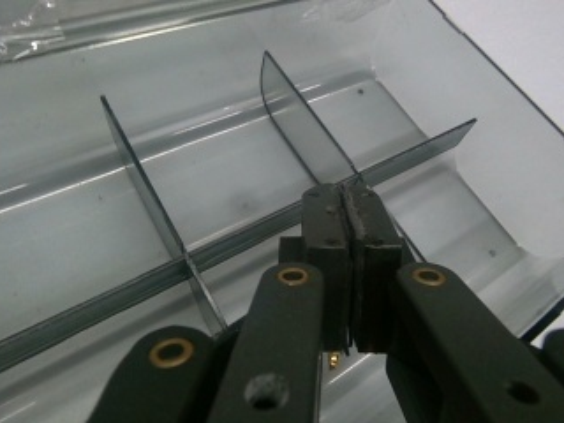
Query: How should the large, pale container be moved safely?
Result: It should be held securely by its outer walls and kept level while it is moved.
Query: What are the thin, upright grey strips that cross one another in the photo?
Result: They are dividers that separate the container into compartments.
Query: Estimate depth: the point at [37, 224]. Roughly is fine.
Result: 12 cm.
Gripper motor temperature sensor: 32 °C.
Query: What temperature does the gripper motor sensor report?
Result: 32 °C.
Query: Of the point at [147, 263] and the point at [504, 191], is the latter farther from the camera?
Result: Yes.
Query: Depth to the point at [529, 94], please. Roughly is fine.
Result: 20 cm.
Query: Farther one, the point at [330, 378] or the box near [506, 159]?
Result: The box near [506, 159].
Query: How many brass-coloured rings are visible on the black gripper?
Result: Three rings.
